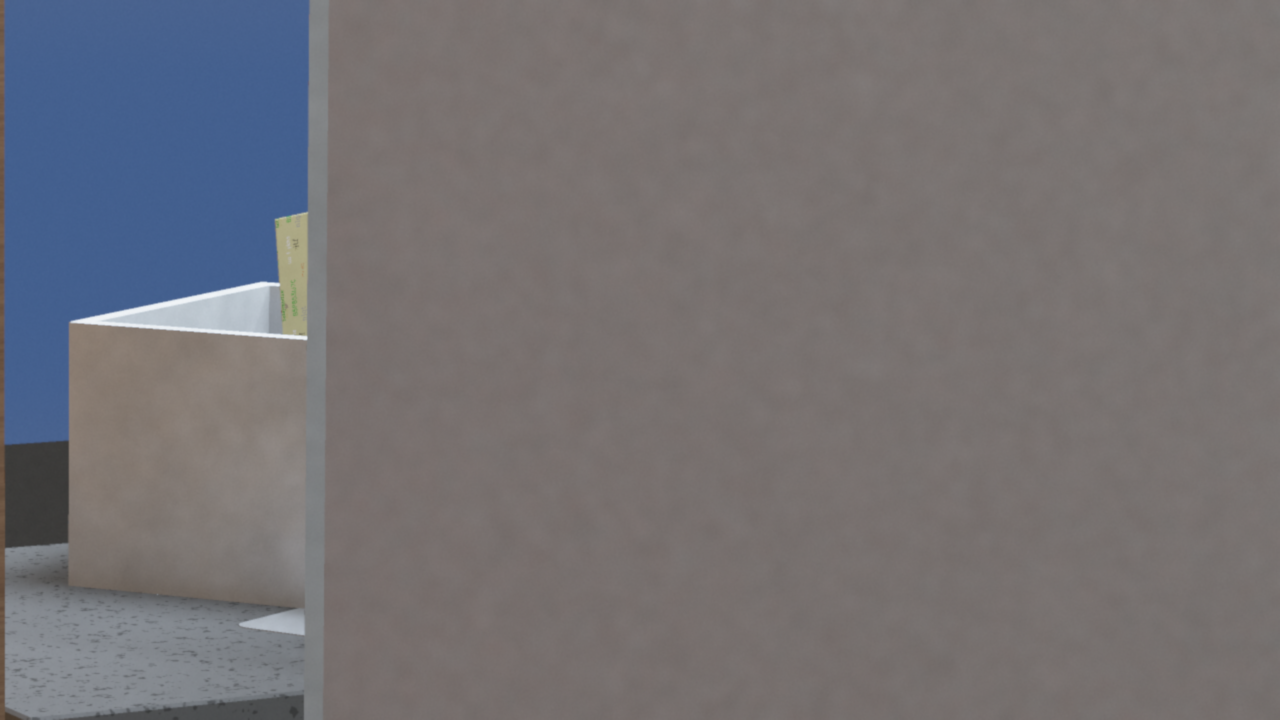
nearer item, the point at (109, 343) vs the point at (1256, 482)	point at (1256, 482)
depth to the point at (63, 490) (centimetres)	732
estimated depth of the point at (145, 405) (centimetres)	305
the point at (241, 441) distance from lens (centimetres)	303
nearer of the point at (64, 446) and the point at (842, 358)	point at (842, 358)
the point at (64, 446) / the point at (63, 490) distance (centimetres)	45
